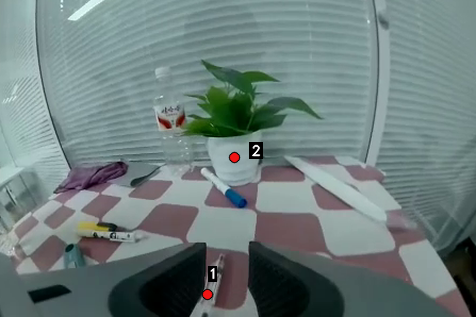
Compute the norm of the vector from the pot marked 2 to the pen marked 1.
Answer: The real-world distance between the pot marked 2 and the pen marked 1 is approximately 18.9 cm.
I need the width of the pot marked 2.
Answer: A grasp on the pot marked 2 requires a jaw opening of about 8.1 cm.
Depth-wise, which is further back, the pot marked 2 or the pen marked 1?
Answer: Comparing the pot marked 2 with the pen marked 1, the object at greater depth is the pot.
